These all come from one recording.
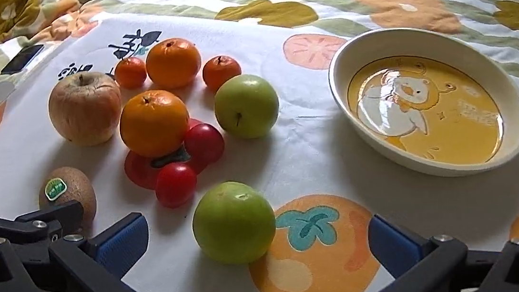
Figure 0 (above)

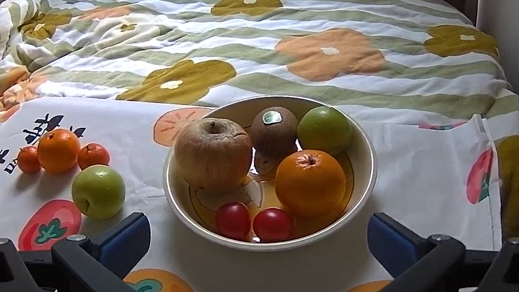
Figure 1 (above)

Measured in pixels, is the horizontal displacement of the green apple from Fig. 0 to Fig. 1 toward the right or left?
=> Left.
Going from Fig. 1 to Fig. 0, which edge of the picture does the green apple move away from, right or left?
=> Left.
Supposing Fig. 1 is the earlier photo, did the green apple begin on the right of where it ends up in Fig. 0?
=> No.
